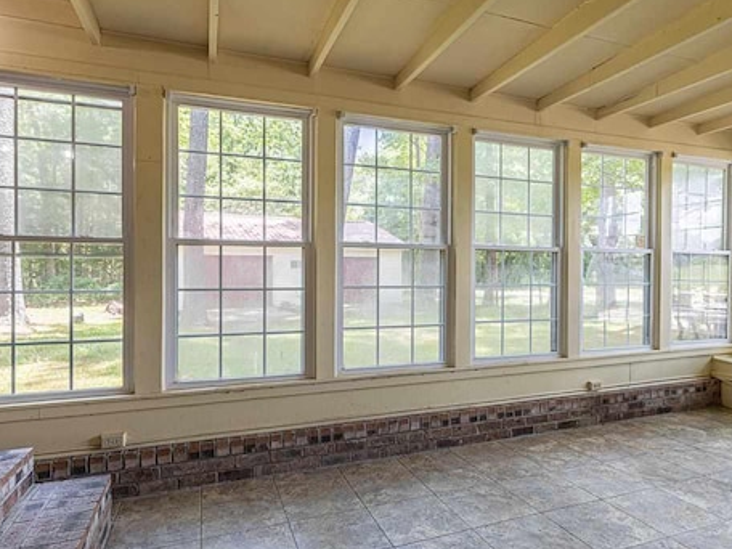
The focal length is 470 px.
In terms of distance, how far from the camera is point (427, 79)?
372cm

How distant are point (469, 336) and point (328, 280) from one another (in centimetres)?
130

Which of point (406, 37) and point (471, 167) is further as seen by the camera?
point (471, 167)

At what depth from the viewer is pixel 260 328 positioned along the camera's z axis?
3.43 meters

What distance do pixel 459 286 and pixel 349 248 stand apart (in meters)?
0.99

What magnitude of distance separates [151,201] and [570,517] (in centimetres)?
320

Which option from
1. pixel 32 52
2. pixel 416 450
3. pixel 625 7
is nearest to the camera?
pixel 625 7

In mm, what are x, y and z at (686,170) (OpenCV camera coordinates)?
(3342, -1078, 4677)

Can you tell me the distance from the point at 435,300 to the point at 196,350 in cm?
186

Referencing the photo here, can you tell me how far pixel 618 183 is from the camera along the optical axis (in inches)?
175

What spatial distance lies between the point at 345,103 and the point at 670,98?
2867mm

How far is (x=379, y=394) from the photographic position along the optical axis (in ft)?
11.9

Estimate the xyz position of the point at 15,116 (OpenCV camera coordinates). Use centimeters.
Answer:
(-209, -95, 300)

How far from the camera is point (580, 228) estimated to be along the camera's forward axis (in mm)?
4232

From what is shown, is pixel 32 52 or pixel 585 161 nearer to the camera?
pixel 32 52

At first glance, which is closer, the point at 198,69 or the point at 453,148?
the point at 198,69

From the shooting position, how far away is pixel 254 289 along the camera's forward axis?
134 inches

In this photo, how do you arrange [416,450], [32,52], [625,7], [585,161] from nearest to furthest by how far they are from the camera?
[625,7] → [32,52] → [416,450] → [585,161]

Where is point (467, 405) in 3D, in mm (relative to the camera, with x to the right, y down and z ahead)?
(859, 1091, 3836)

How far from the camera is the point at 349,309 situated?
362 cm

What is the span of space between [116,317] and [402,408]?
6.91 ft

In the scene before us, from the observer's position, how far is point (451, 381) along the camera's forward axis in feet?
12.5

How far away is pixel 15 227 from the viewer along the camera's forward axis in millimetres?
2984
